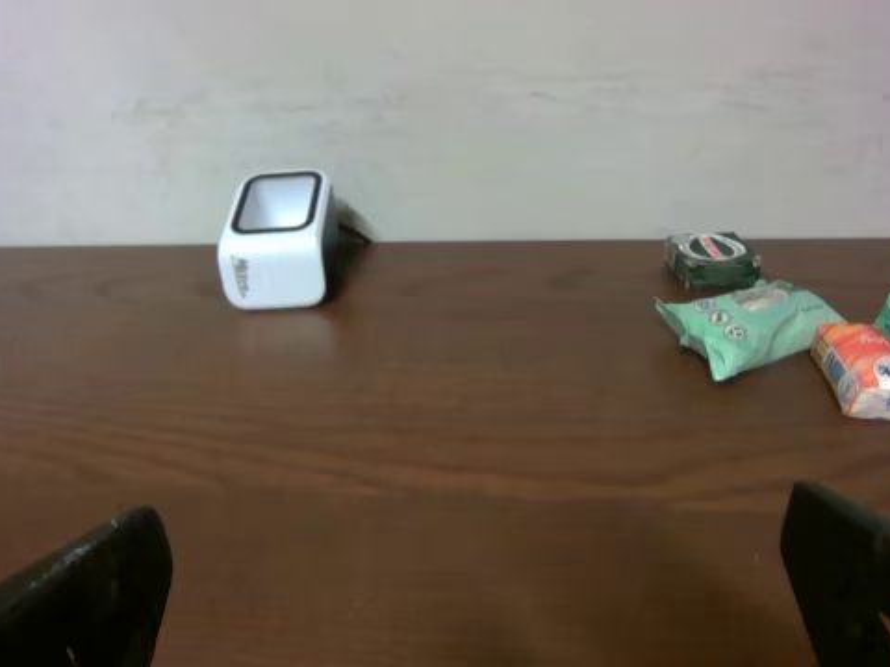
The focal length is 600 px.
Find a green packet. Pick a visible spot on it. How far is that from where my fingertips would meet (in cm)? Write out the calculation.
Where the fingertips would meet: at (460, 551), depth ≈ 9.5 cm
Green packet: at (753, 325), depth ≈ 39.5 cm
Ahead = object depth - fingertip depth = 39.5 - 9.5 = 30.0 cm
Right of the fingertips ≈ 19.3 cm
Down from the fingertips ≈ -3.8 cm
Straight-line distance = √(ahead² + right² + down²) = √(30.0² + 19.3² + (-3.8)²) = 35.9 cm
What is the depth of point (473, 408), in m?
0.390
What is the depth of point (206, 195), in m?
0.633
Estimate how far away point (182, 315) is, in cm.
52.4
